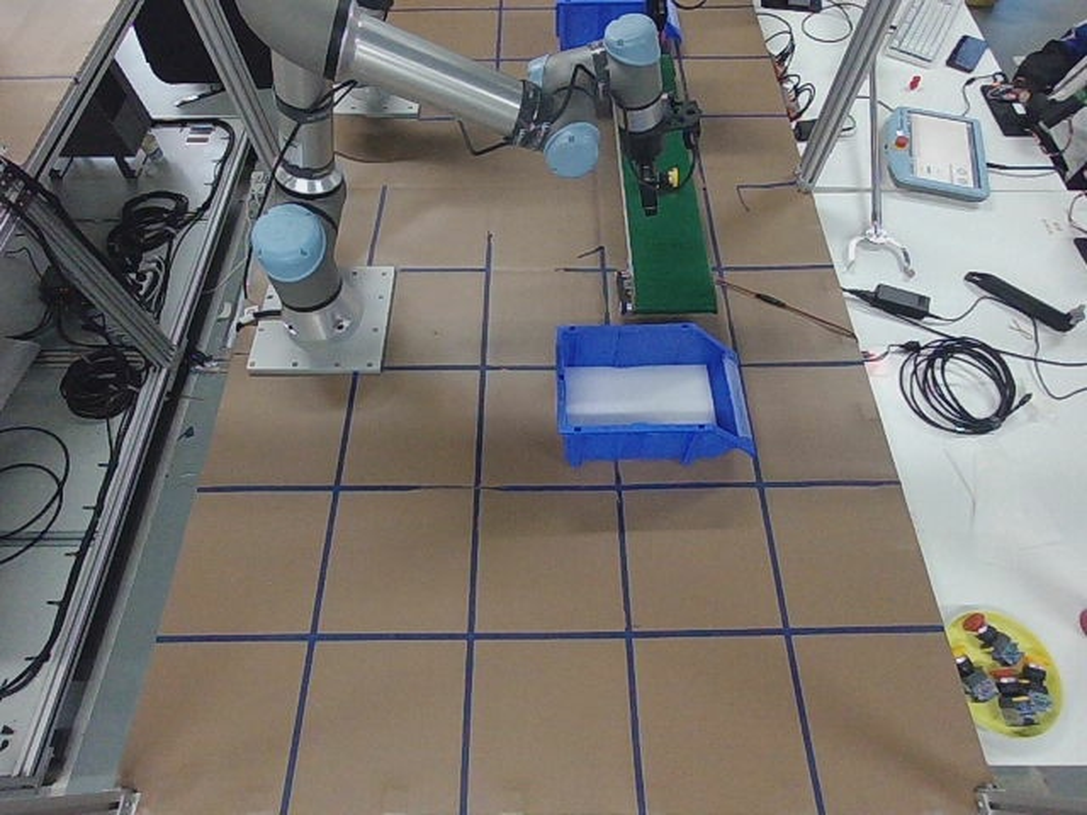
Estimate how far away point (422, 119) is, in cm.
152.7
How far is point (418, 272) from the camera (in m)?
1.298
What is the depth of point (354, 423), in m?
1.124
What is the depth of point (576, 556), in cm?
100.3
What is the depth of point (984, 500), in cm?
111.2
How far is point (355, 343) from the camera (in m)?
1.192
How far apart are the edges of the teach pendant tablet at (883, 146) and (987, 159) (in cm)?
24.3
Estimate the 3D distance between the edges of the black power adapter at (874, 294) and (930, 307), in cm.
11.9
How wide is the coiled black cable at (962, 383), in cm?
20.8
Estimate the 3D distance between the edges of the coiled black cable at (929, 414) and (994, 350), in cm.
21.2
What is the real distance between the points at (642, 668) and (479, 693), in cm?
24.0
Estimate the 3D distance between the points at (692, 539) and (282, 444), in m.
0.720
